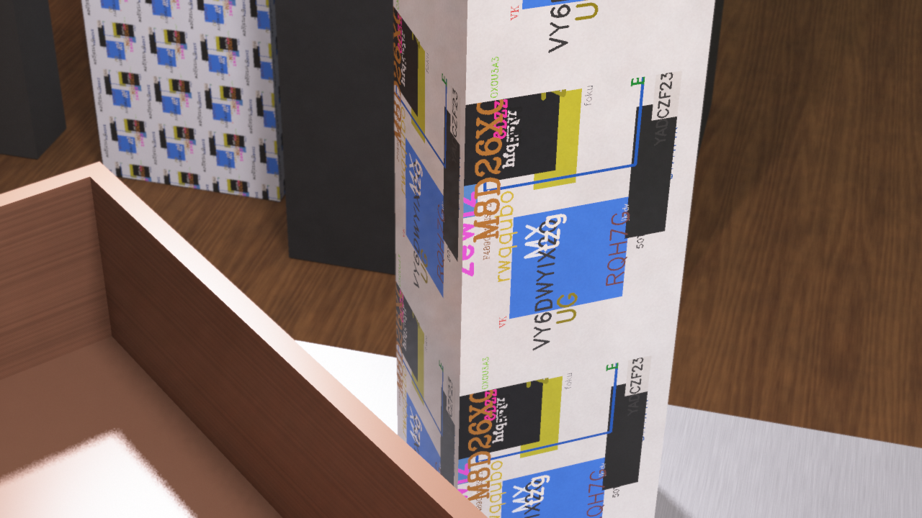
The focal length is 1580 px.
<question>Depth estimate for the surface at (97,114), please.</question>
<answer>Approx. 241.2 cm</answer>
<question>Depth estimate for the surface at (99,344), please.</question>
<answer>Approx. 60.2 cm</answer>
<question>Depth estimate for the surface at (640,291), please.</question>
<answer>Approx. 46.9 cm</answer>
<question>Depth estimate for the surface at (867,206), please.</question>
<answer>Approx. 243.9 cm</answer>
